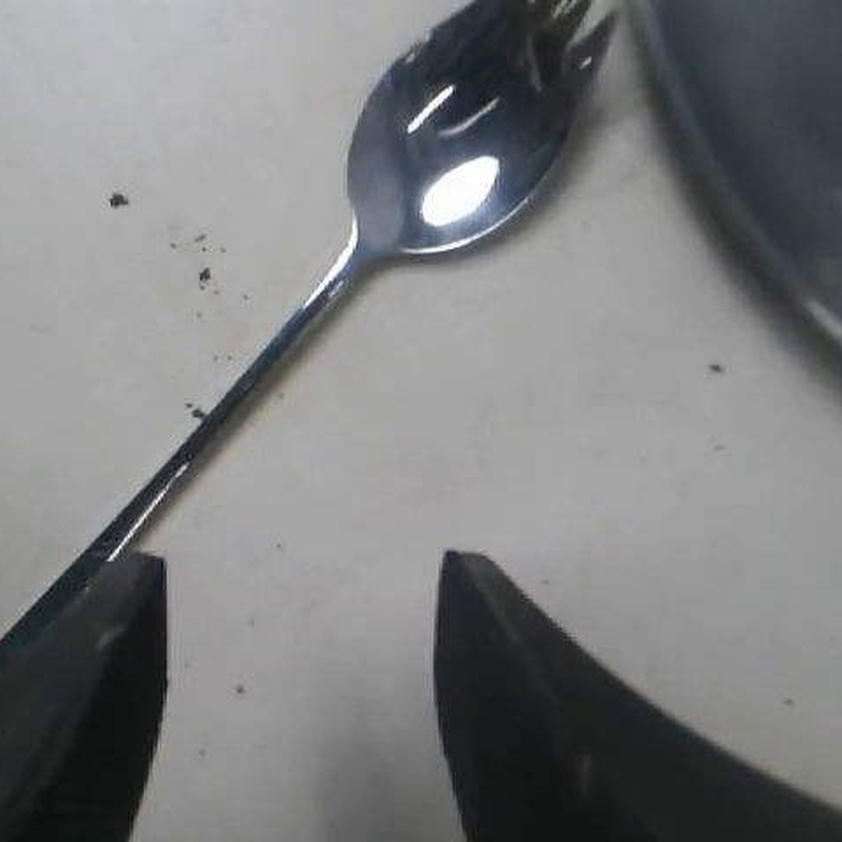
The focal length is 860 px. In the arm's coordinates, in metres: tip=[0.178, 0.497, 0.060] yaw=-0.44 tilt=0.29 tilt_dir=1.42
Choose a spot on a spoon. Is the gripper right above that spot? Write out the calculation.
Spoon: pixel (451, 158)
Where the gripper would land: (325, 509)
Gap right in the picture ≈ 0.025 m
Gap up in the picture ≈ 0.075 m
Picture right, in the arm's axes = (cos(yaw), sin(yaw)) = (cos(-0.44), sin(-0.44)) = (0.905, -0.426)
Picture up, in the arm's axes = (-sin(yaw), cos(yaw)) = (0.426, 0.905)
Move = gap right * picture right + gap up * picture up = 0.025 * (0.905, -0.426) + 0.075 * (0.426, 0.905) = (0.055, 0.057) m
New position = tip + move = (0.178, 0.497) + (0.055, 0.057) = (0.233, 0.554) m
Distance to move = sqrt(0.055^2 + 0.057^2) = 0.079 m
Lined up (within 0.02 m)? 0.079 >= 0.02, so no
